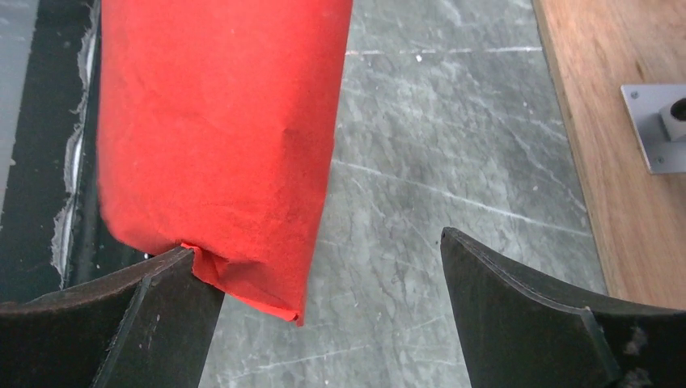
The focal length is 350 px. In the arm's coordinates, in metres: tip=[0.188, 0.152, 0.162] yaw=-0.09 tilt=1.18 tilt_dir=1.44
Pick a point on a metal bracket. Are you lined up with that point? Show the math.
Metal bracket: at (651, 100)
Spot straight below the gripper: (325, 271)
Error right in the image ≈ 0.337 m
Error up in the image ≈ 0.177 m
Image right, in the arm's axes = (cos(yaw), sin(yaw)) = (cos(-0.09), sin(-0.09)) = (0.996, -0.090)
Image up, in the arm's axes = (-sin(yaw), cos(yaw)) = (0.090, 0.996)
Move = error right · image right + error up · image up = 0.337 · (0.996, -0.090) + 0.177 · (0.090, 0.996) = (0.352, 0.146) m
Target = tip + move = (0.188, 0.152) + (0.352, 0.146) = (0.540, 0.298) m
Length of the move = √(0.352² + 0.146²) = 0.381 m
Lined up (within 0.02 m)? 0.381 ≥ 0.02, so no
